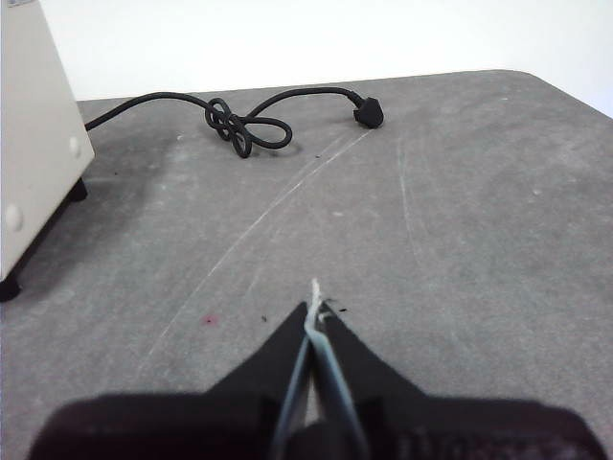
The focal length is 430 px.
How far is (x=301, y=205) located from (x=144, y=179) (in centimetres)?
18.0

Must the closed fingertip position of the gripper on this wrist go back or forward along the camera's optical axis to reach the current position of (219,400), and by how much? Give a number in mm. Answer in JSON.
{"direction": "back", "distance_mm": 77}

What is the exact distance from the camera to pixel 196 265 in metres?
0.333

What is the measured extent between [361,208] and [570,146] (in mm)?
262

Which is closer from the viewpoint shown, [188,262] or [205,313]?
[205,313]

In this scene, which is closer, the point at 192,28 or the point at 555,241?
the point at 555,241

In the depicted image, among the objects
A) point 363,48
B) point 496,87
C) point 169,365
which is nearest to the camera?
point 169,365

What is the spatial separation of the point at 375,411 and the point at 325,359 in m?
0.040

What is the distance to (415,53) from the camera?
70.9cm

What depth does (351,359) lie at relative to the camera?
91mm

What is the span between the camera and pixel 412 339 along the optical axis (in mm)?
265

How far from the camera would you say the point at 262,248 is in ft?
1.145

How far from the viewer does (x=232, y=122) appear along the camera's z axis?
49.5 centimetres

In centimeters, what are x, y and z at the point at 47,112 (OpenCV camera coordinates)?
(-21.8, -9.5, 35.4)

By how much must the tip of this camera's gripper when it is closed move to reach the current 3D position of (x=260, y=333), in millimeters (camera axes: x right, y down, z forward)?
(-34, 41, 141)

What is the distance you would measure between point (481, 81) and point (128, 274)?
0.600m

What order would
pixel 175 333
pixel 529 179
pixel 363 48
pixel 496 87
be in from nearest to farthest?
1. pixel 175 333
2. pixel 529 179
3. pixel 496 87
4. pixel 363 48

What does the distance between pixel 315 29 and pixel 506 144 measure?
1.179ft

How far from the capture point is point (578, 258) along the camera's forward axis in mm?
320

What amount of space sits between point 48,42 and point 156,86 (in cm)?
36.2

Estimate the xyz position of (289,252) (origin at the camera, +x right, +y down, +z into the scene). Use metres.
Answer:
(-0.019, 0.019, 0.343)

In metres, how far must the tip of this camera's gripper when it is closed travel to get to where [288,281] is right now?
0.182

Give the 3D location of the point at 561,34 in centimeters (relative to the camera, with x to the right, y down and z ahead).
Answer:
(40.1, -31.4, 70.1)

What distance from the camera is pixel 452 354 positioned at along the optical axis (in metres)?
0.255

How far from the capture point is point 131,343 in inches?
10.69

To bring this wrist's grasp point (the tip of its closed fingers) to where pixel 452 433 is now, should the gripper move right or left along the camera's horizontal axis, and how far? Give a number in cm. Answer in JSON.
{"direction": "right", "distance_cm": 1.7}

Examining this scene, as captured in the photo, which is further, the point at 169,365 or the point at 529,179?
the point at 529,179
